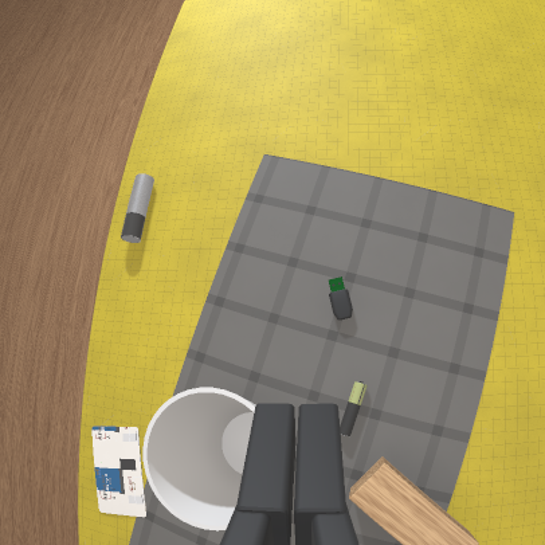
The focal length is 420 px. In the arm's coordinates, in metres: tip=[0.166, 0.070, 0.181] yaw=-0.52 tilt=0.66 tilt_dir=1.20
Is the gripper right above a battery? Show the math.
Battery: at (352, 408)
Going straight down, the gripper lands at: (343, 409)
Gap right in the image ≈ 0.008 m
Gap up in the image ≈ 0.001 m
Image right, in the arm's axes = (cos(yaw), sin(yaw)) = (cos(-0.52), sin(-0.52)) = (0.868, -0.497)
Image up, in the arm's axes = (-sin(yaw), cos(yaw)) = (0.497, 0.868)
Move = gap right * image right + gap up * image up = 0.008 * (0.868, -0.497) + 0.001 * (0.497, 0.868) = (0.007, -0.003) m
New position = tip + move = (0.166, 0.070) + (0.007, -0.003) = (0.173, 0.067) m
Distance to move = sqrt(0.007^2 + (-0.003)^2) = 0.008 m
Lined up (within 0.02 m)? 0.008 < 0.02, so yes
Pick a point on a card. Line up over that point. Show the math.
Card: at (118, 470)
Going straight down, the gripper lands at: (343, 409)
Gap right in the image ≈ -0.206 m
Gap up in the image ≈ -0.067 m
Image right, in the arm's axes = (cos(yaw), sin(yaw)) = (cos(-0.52), sin(-0.52)) = (0.868, -0.497)
Image up, in the arm's axes = (-sin(yaw), cos(yaw)) = (0.497, 0.868)
Move = gap right * image right + gap up * image up = -0.206 * (0.868, -0.497) + (-0.067) * (0.497, 0.868) = (-0.212, 0.044) m
New position = tip + move = (0.166, 0.070) + (-0.212, 0.044) = (-0.046, 0.114) m
Distance to move = sqrt((-0.212)^2 + 0.044^2) = 0.217 m
Lined up before the move (within 0.02 m)? 0.217 >= 0.02, so no
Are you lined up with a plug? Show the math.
Plug: at (340, 300)
Going straight down, the gripper lands at: (343, 409)
Gap right in the image ≈ -0.001 m
Gap up in the image ≈ 0.090 m
Image right, in the arm's axes = (cos(yaw), sin(yaw)) = (cos(-0.52), sin(-0.52)) = (0.868, -0.497)
Image up, in the arm's axes = (-sin(yaw), cos(yaw)) = (0.497, 0.868)
Move = gap right * image right + gap up * image up = -0.001 * (0.868, -0.497) + 0.090 * (0.497, 0.868) = (0.044, 0.079) m
New position = tip + move = (0.166, 0.070) + (0.044, 0.079) = (0.210, 0.149) m
Distance to move = sqrt(0.044^2 + 0.079^2) = 0.090 m
Lined up (within 0.02 m)? 0.090 >= 0.02, so no
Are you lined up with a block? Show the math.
Block: at (412, 517)
Going straight down, the gripper lands at: (343, 409)
Gap right in the image ≈ 0.051 m
Gap up in the image ≈ -0.081 m
Image right, in the arm's axes = (cos(yaw), sin(yaw)) = (cos(-0.52), sin(-0.52)) = (0.868, -0.497)
Image up, in the arm's axes = (-sin(yaw), cos(yaw)) = (0.497, 0.868)
Move = gap right * image right + gap up * image up = 0.051 * (0.868, -0.497) + (-0.081) * (0.497, 0.868) = (0.004, -0.096) m
New position = tip + move = (0.166, 0.070) + (0.004, -0.096) = (0.170, -0.026) m
Distance to move = sqrt(0.004^2 + (-0.096)^2) = 0.096 m
Lined up (within 0.02 m)? 0.096 >= 0.02, so no
